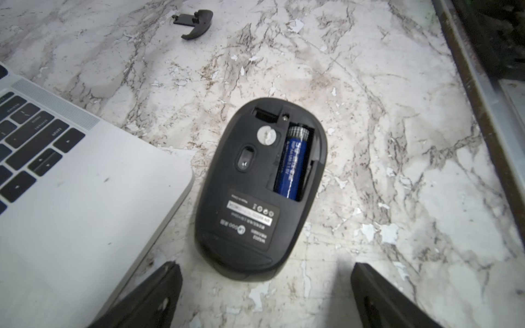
Q1. Depth reading at the laptop at (93, 190)? Use centimeters. A rough figure will do.
A1. 12 centimetres

Q2. Checking: how far is the wireless mouse receiver at (267, 166) from my camera right now? Use centimeters. A rough figure will do.
A2. 11 centimetres

Q3. Quick question, how long is the blue battery at (296, 144)? Use centimeters. A rough figure will do.
A3. 4 centimetres

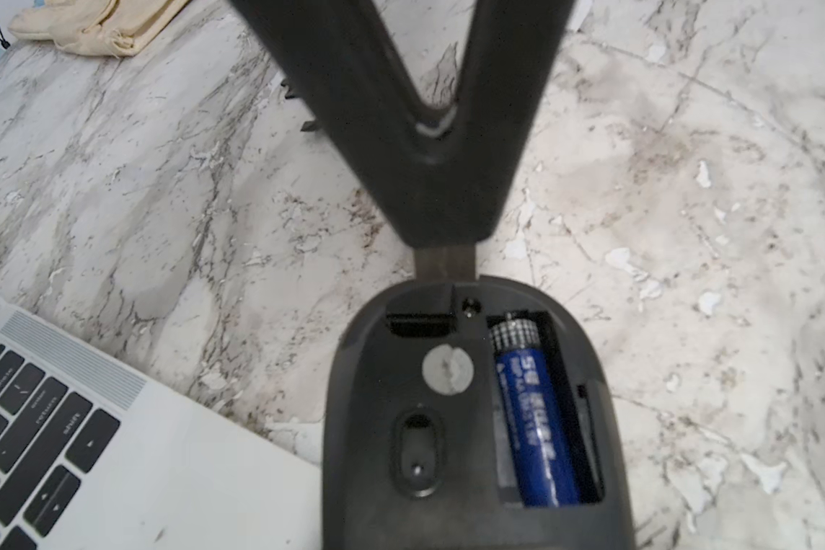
Q4. Depth reading at the blue battery at (547, 484)? Use centimeters. A rough figure will do.
A4. 8 centimetres

Q5. Checking: how far is the laptop at (42, 535) from my camera right now? Use centimeters. A rough figure will do.
A5. 15 centimetres

